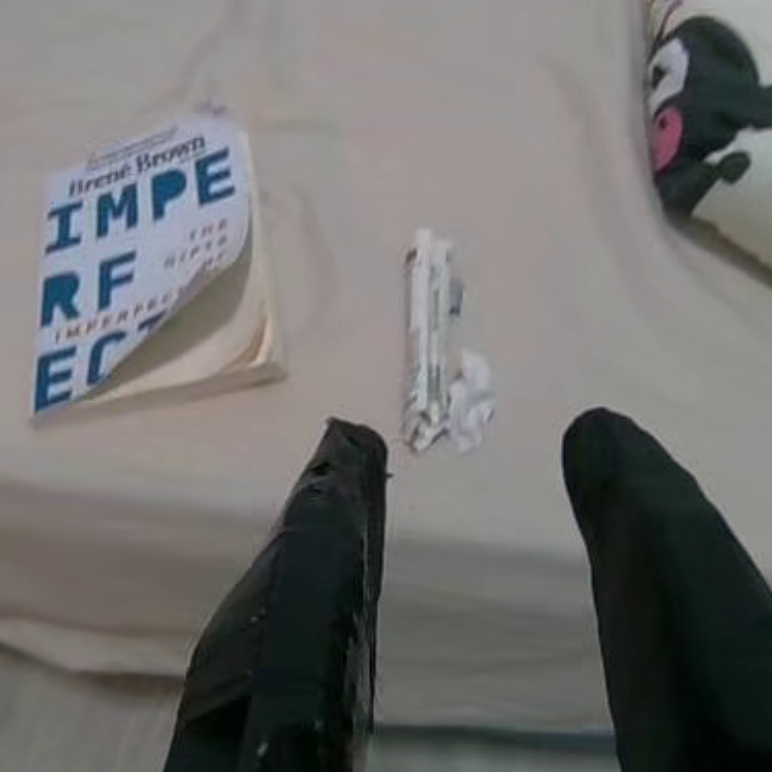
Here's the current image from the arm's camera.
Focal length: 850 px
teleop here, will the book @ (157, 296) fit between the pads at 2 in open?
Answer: No.
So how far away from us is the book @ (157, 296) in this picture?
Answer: 0.489 m.
